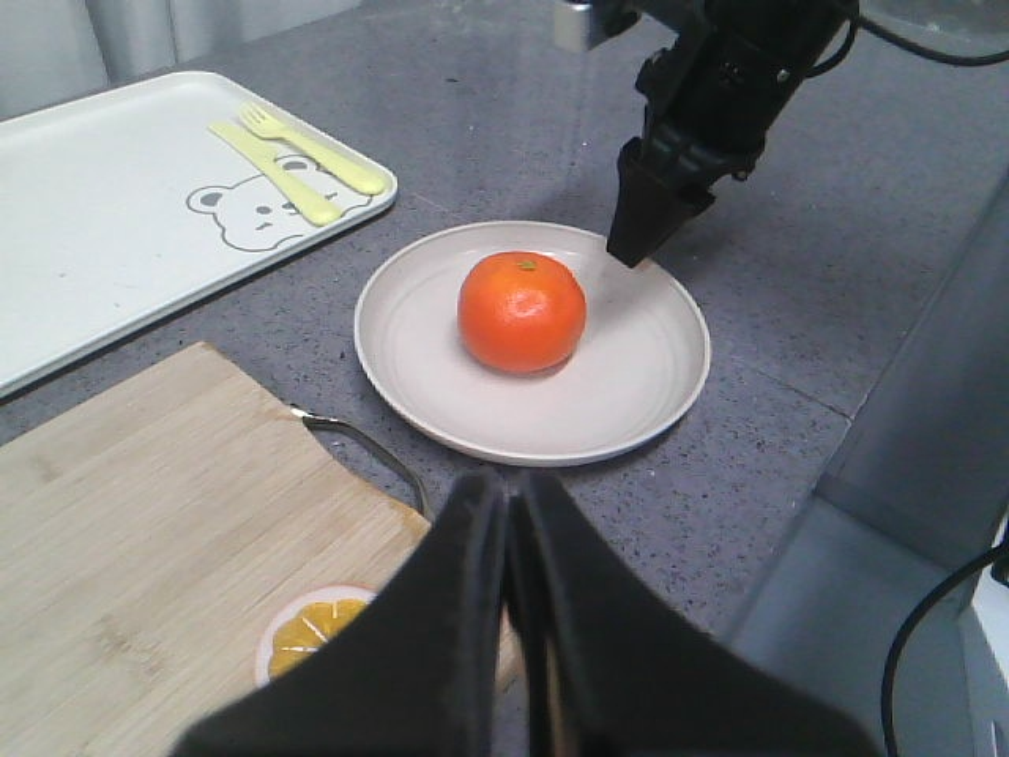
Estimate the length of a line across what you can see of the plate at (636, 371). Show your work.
Actual size ≈ 19.4 cm
Edges: (355, 343), (710, 343)
Size in pixels = 710 − 355 = 355 px
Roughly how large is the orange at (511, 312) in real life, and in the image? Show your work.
Actual size ≈ 7.0 cm
Edges: (457, 312), (585, 312)
Size in pixels = 585 − 457 = 128 px
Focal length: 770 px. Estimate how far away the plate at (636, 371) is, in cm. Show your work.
Depth = focal length × actual size ÷ size in pixels = 770 × 19.4 ÷ 355 = 42.1 cm
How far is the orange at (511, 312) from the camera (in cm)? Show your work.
Depth = focal length × actual size ÷ size in pixels = 770 × 7.0 ÷ 128 = 42.1 cm
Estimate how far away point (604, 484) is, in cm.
38.6
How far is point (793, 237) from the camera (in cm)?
56.1
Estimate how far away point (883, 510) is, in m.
1.353
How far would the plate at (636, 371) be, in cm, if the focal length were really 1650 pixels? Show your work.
Depth = focal length × actual size ÷ size in pixels = 1650 × 19.4 ÷ 355 = 90.2 cm
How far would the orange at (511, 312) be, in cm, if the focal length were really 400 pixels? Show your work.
Depth = focal length × actual size ÷ size in pixels = 400 × 7.0 ÷ 128 = 21.9 cm
